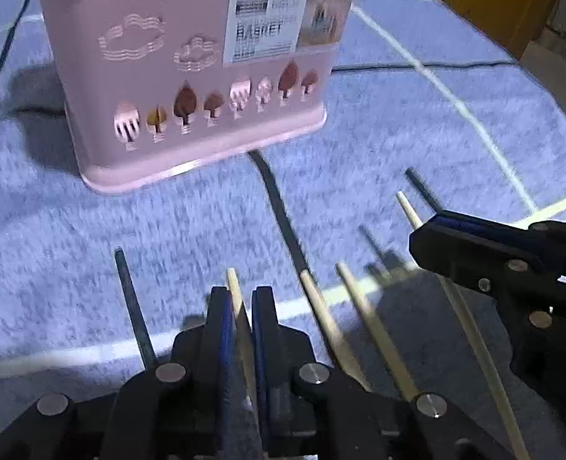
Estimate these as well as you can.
Query: In this picture, how far from the camera is the pink basket @ x=186, y=64 (centimeters)?
Result: It's about 14.1 centimetres away.
Query: Depth of the surface at x=309, y=352 from the viewer (centimeters)?
Result: Approximately 9.5 centimetres.
Query: please estimate depth for the surface at x=488, y=287
[centimeters]
Result: Looks like 11.1 centimetres.
